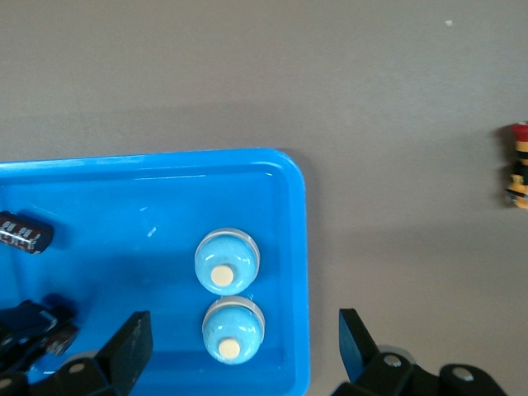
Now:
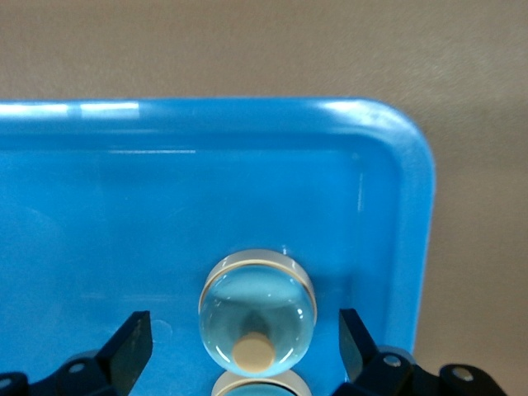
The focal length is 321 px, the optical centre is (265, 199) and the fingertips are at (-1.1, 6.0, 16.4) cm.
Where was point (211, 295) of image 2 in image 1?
[201, 251]
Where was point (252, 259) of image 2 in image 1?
[222, 232]
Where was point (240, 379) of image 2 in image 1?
[220, 303]
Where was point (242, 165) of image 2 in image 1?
[214, 182]
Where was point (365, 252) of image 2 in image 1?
[281, 228]
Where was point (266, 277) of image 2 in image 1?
[230, 239]
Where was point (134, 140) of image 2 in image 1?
[153, 172]
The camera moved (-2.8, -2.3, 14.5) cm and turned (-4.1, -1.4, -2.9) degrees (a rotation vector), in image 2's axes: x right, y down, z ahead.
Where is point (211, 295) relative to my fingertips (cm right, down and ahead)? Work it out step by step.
Match in image 1: (201, 251)
Lens distortion: small
Corrected for the turn = (201, 251) rotated by (4.1, 1.4, 2.9) degrees = (208, 224)
Disparity in y = 224 - 295 = -71 px
Pixels from centre = 224 - 199 = 25 px
Depth = (focal length · move down - pixels from centre · move ahead) / disparity = (321 · (-2.3) - 25 · 14.5) / (-71) = (-738.3 - 362.5) / (-71) = -1100.8 / (-71) = 15.5 cm
Right of the camera = (x - centre x) · depth / focal length = (211 - 265) · 15.5 / 321 = -2.6 cm
Down from the camera = (y - centre y) · depth / focal length = (295 - 199) · 15.5 / 321 = 4.6 cm
Offset = (right, down, depth) - fingertips = (-2.6, 4.6, 15.5) - (-1.1, 6.0, 16.4) = (-1.5, -1.4, -0.9) cm
Is that point where the fingertips would close? maybe
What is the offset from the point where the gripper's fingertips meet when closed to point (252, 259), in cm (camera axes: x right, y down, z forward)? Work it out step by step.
Match in image 1: (222, 232)
Lens distortion: small
Corrected for the turn = (222, 232) rotated by (4.1, 1.4, 2.9) degrees = (229, 207)
Disparity in y = 207 - 259 = -52 px
Pixels from centre = 207 - 199 = 8 px
Depth = (focal length · move down - pixels from centre · move ahead) / disparity = (321 · (-2.3) - 8 · 14.5) / (-52) = (-738.3 - 116) / (-52) = -854.3 / (-52) = 16.4 cm
Right of the camera = (x - centre x) · depth / focal length = (252 - 265) · 16.4 / 321 = -0.7 cm
Down from the camera = (y - centre y) · depth / focal length = (259 - 199) · 16.4 / 321 = 3.1 cm
Offset = (right, down, depth) - fingertips = (-0.7, 3.1, 16.4) - (-1.1, 6.0, 16.4) = (0.4, -2.9, 0.0) cm
Is that point where the fingertips would close? no
